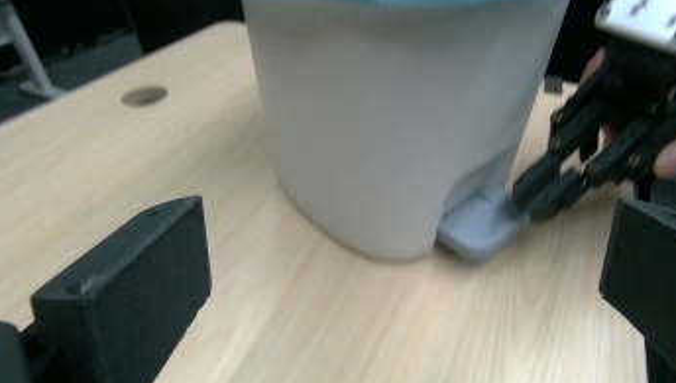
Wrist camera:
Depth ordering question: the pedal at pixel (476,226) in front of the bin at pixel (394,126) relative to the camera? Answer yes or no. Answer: No
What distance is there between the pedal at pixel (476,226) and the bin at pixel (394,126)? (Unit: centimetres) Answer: 10.1
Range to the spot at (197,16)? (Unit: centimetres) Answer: 151.6
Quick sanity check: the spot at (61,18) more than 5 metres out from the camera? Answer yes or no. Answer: No
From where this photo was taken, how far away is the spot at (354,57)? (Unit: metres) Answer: 0.217
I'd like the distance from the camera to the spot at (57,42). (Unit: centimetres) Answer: 219.2
